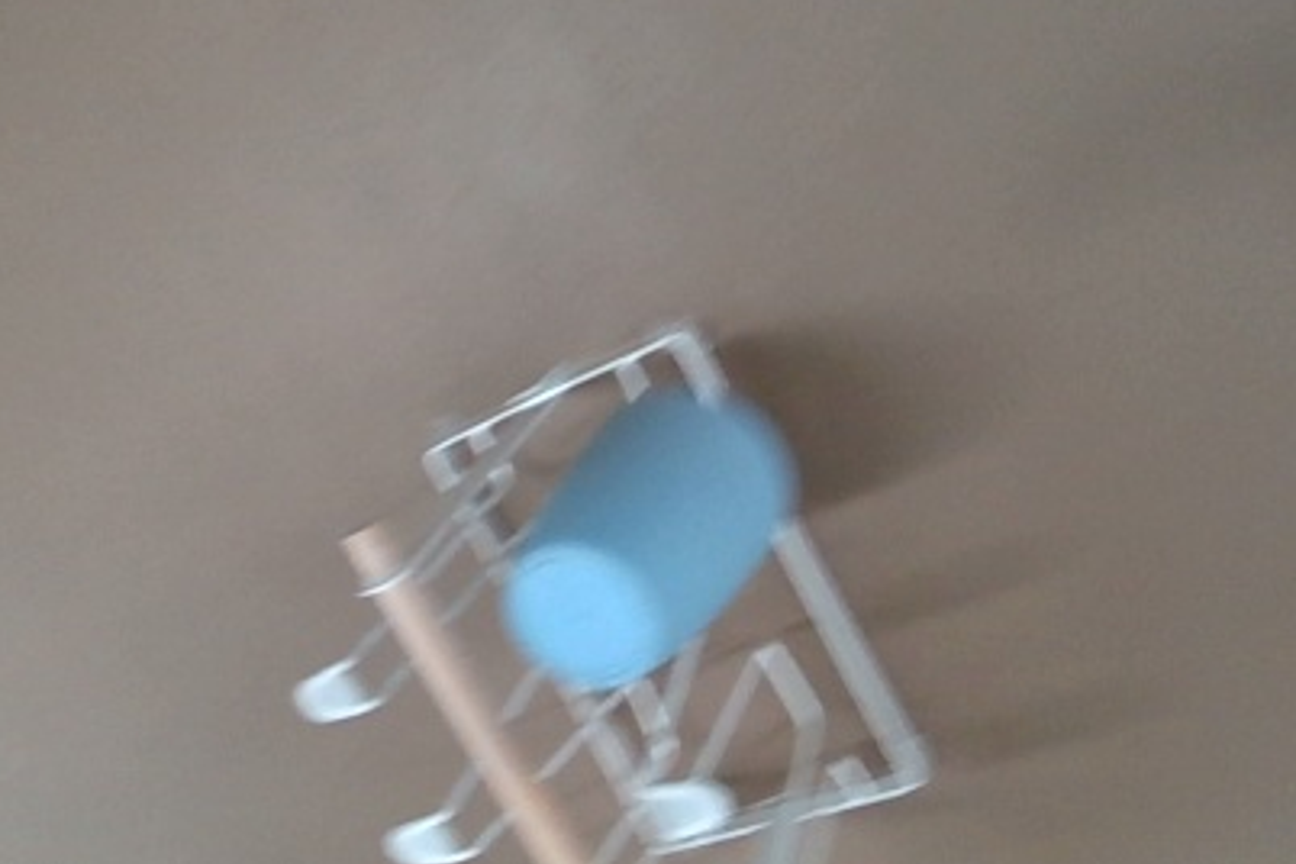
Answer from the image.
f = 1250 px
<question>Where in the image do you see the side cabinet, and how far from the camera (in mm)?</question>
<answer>Not in view.</answer>
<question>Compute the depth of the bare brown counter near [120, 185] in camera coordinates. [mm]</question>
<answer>576</answer>
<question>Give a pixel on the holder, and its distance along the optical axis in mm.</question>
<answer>[601, 717], 599 millimeters</answer>
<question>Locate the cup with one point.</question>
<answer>[649, 546]</answer>
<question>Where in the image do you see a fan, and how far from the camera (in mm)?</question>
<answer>Not in this picture.</answer>
